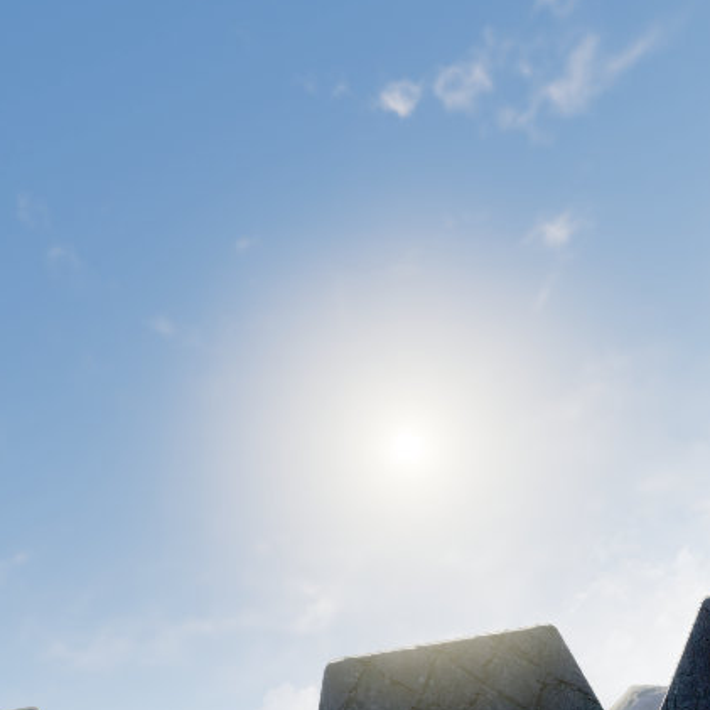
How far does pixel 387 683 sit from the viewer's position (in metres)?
2.29

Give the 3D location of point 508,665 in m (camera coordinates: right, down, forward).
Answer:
(0.77, 1.57, 2.52)

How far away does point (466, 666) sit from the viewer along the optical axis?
246 centimetres

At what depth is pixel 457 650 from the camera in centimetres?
252

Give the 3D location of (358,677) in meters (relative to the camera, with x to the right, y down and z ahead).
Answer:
(0.01, 1.49, 2.28)

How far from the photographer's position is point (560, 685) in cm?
251

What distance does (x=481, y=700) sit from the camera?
233 cm

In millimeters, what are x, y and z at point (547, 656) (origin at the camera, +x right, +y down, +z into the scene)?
(994, 1587, 2622)

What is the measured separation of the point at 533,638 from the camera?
269 centimetres

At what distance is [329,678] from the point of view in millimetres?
2267

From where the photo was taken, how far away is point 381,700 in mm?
2215

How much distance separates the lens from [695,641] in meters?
3.30
